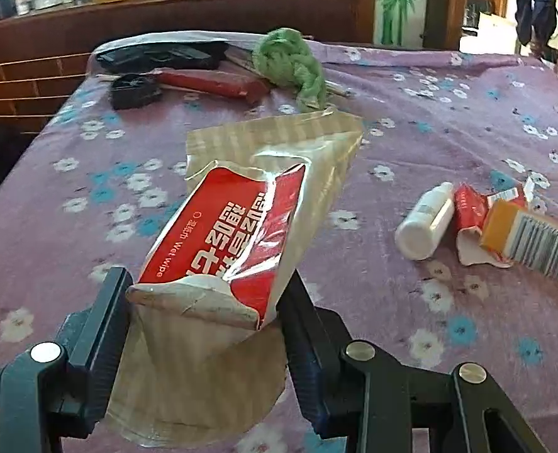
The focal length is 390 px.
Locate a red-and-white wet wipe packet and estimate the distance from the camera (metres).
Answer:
[238, 237], 0.110 metres

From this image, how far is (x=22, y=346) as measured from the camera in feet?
0.613

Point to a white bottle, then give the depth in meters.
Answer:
(426, 221), 0.250 meters

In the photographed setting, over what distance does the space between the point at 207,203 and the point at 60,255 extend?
0.185m

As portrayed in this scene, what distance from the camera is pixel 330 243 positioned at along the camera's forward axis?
27.8 centimetres

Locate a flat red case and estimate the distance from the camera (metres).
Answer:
[212, 83], 0.440 metres

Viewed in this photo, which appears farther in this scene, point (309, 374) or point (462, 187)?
point (462, 187)

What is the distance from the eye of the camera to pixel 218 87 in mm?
438

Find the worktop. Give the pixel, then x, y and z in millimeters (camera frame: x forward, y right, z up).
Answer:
[458, 111], at (464, 246, 142)

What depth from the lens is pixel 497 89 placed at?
532 millimetres

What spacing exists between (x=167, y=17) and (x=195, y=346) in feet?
2.603

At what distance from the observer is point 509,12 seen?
360.1 centimetres

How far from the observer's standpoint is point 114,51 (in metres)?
0.507

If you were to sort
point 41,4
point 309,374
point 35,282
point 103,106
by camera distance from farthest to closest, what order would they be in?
1. point 41,4
2. point 103,106
3. point 35,282
4. point 309,374

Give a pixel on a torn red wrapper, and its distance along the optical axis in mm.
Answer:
(474, 209), 286 mm

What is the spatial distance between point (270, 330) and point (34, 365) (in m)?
0.057

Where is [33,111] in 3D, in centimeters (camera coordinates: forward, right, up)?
(82.4, -63.3, 29.2)

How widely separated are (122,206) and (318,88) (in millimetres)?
272

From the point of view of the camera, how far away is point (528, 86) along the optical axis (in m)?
0.534

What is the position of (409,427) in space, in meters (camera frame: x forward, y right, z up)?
(0.063, 0.026, -0.037)

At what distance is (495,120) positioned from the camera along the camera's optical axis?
45.3 centimetres

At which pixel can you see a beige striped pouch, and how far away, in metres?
[269, 162], 0.131 metres
